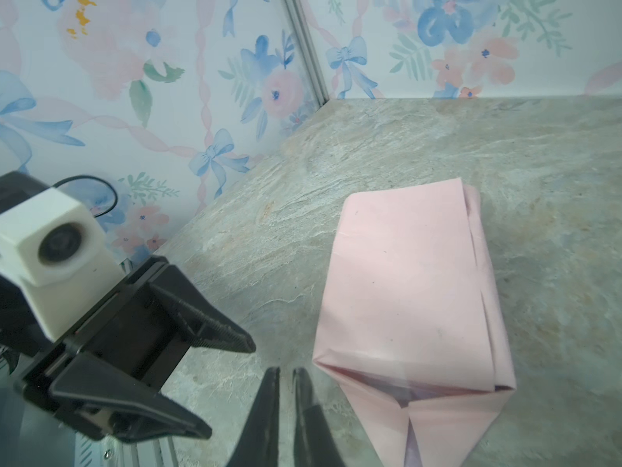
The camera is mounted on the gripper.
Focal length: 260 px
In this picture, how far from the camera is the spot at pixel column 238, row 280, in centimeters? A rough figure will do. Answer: ~44 centimeters
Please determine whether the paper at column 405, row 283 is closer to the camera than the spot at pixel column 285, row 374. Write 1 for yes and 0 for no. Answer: 1
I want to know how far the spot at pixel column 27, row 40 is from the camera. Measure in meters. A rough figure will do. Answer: ~0.41 meters
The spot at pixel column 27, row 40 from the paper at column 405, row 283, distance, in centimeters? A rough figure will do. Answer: ~70 centimeters
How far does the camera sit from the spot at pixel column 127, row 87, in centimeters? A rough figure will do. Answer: ~53 centimeters
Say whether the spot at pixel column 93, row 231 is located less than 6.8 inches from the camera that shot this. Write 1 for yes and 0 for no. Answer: 1
